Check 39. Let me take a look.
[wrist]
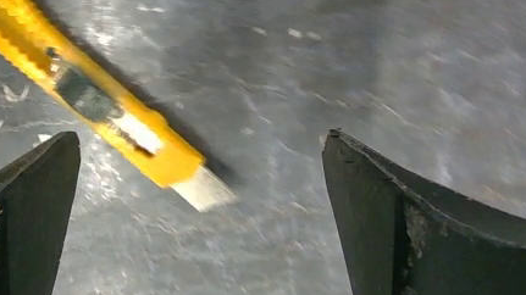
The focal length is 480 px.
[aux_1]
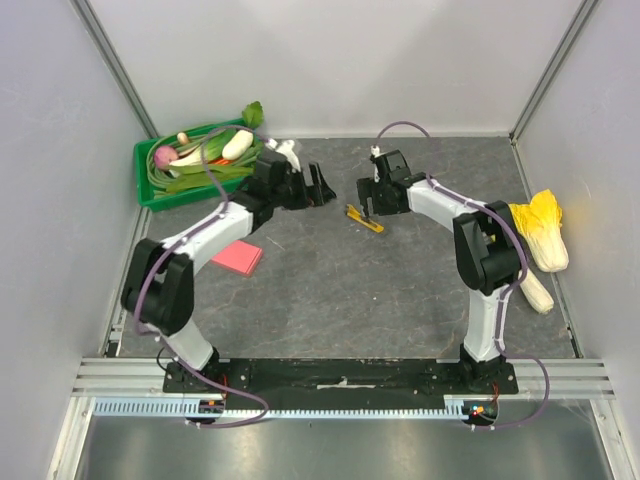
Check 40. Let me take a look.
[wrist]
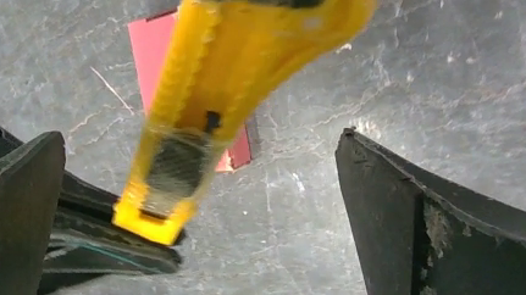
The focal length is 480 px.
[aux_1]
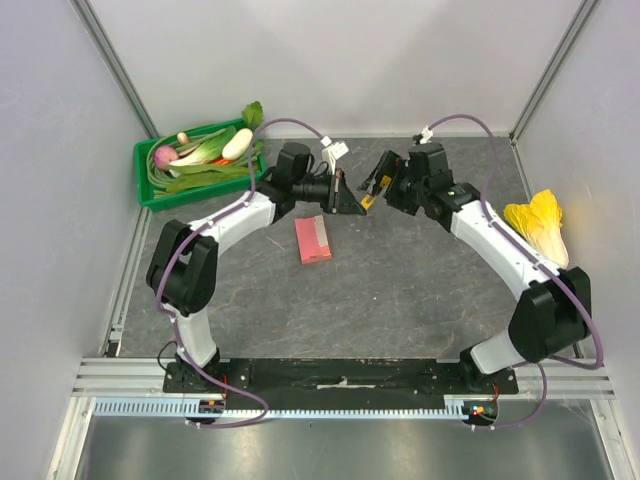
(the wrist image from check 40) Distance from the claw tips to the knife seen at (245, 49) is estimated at 0.061m.
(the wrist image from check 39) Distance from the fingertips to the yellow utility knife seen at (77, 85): 0.068m.
